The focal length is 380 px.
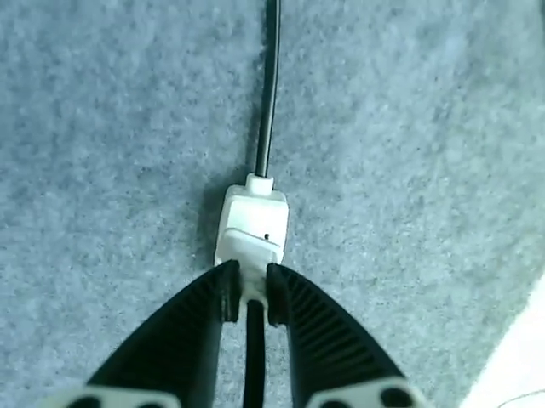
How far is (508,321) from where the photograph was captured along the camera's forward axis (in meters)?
0.23

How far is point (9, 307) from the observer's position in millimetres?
184

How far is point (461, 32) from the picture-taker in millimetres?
166

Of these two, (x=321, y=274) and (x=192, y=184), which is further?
(x=321, y=274)

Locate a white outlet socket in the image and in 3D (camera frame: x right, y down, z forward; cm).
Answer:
[251, 224], at (-1.3, 0.9, 16.2)

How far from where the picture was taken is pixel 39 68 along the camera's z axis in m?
0.15

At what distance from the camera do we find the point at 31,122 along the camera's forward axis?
15.5 centimetres

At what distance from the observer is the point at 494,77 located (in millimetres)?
175

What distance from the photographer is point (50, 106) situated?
0.506ft

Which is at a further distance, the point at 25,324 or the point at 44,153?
the point at 25,324

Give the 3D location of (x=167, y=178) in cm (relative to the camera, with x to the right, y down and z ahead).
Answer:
(-5.1, -1.1, 17.2)

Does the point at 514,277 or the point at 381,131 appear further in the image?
the point at 514,277

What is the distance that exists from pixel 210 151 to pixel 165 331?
93 mm

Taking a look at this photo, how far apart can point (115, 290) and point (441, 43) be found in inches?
7.39

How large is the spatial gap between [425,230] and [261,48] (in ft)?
0.40

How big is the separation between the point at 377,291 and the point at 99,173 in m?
0.15

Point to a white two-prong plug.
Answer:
[251, 287]

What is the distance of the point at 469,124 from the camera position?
18.2 centimetres

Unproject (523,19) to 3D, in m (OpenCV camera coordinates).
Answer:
(0.105, -0.081, 0.167)
